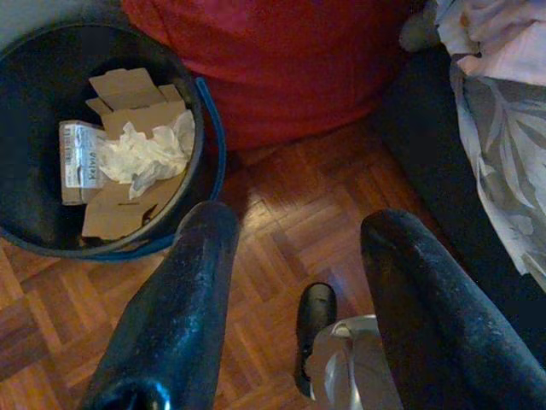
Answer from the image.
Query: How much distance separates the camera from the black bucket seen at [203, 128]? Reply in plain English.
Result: The camera is 414 millimeters from the black bucket seen at [203, 128].
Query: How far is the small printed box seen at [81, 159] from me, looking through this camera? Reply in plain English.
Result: Estimated at 536 millimeters.
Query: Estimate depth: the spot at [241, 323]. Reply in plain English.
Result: 639 millimeters, roughly.
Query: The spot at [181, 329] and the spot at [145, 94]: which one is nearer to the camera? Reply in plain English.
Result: the spot at [181, 329]
